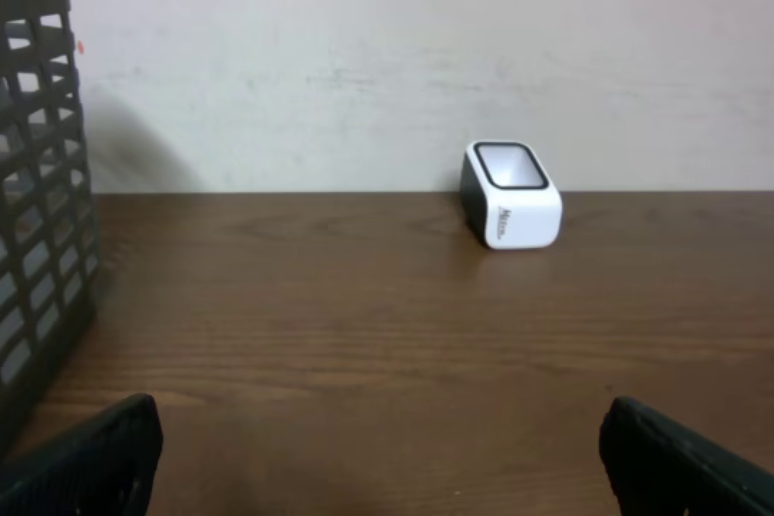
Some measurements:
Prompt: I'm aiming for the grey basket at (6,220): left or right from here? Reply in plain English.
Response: Left, as far as I can tell.

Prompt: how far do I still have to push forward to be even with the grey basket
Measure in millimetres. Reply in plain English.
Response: 150 millimetres forward.

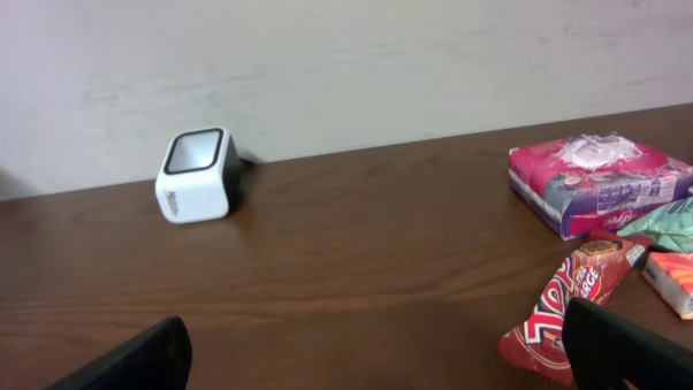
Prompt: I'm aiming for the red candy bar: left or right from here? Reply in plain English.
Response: Right, as far as I can tell.

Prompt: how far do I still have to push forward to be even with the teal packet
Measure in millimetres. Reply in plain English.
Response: 194 millimetres forward.

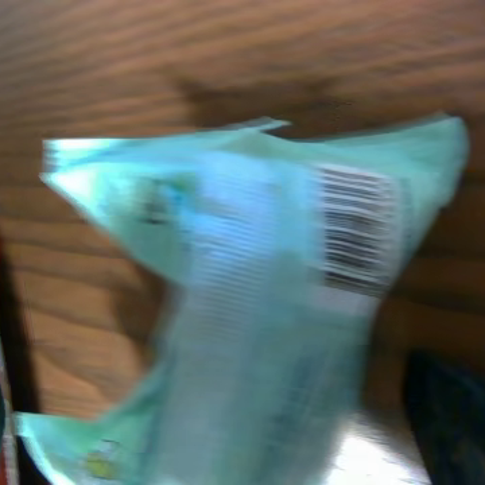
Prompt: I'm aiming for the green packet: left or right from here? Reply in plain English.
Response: Right, as far as I can tell.

